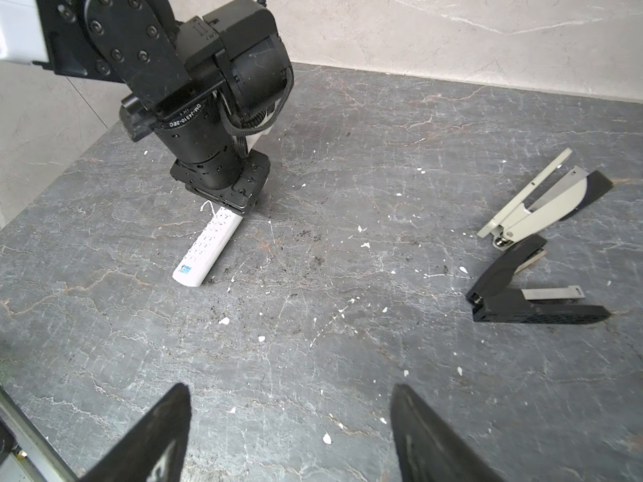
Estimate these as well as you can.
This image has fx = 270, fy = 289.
Prompt: Give me the range from the camera to the grey-and-black stapler at (541,204).
Response: 33.9 cm

Prompt: Determine whether the black stapler at (528,292) is positioned at a distance of less than 40 cm from the camera. True or false?
Response: true

Prompt: Where along the depth axis is the surface at (461,324), counting from the camera?
Response: 30.2 cm

Prompt: From where the camera stands, is the surface at (330,275) or the table at (340,354) closer?
Response: the table at (340,354)

Prompt: Which of these is closer to the viewer: the surface at (519,82) or the surface at (108,306)?
Response: the surface at (108,306)

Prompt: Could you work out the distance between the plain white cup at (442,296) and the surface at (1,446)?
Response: I don't see the plain white cup anywhere in the frame.

Prompt: what's the gap in depth from the remote at (206,246) to the surface at (488,115)
Response: 10.4 cm

